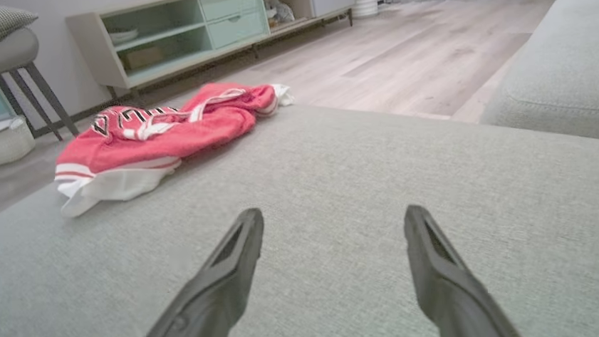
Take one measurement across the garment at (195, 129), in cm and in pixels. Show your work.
Real size ≈ 31.4 cm
Endpoints: (55, 173), (291, 100)
Apparent size = √((291 - 55)² + (173 - 100)²) = 247 px
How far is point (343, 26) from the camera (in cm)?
300.7
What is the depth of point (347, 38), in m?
2.558
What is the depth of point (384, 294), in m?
0.192
